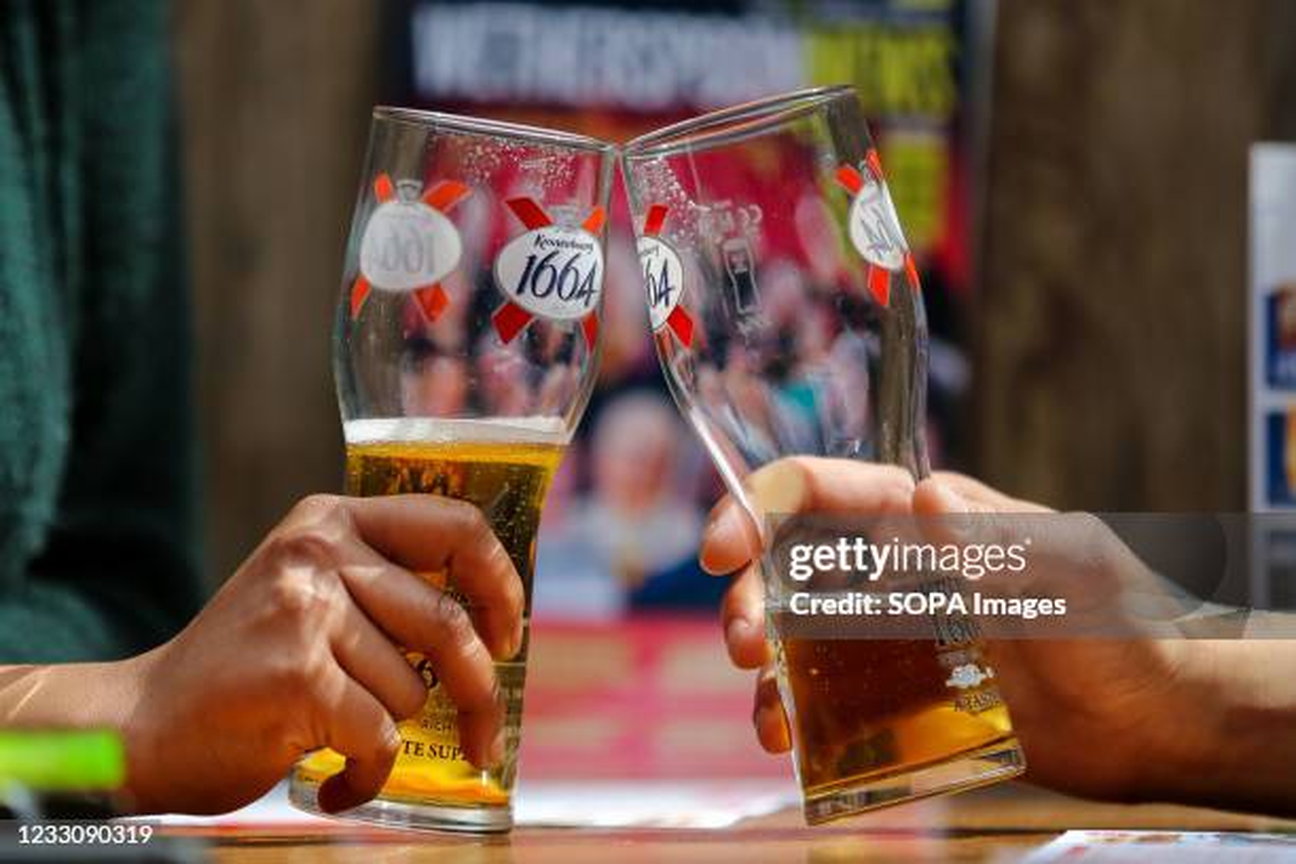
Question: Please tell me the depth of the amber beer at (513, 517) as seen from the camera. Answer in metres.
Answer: 0.760 m

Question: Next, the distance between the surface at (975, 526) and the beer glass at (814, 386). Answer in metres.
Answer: 0.065 m

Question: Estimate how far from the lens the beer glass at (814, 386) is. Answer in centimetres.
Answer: 75.2 cm

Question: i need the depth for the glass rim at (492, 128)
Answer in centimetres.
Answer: 75.5 cm

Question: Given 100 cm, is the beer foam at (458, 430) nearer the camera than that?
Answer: yes

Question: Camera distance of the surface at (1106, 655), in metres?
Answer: 0.832 m

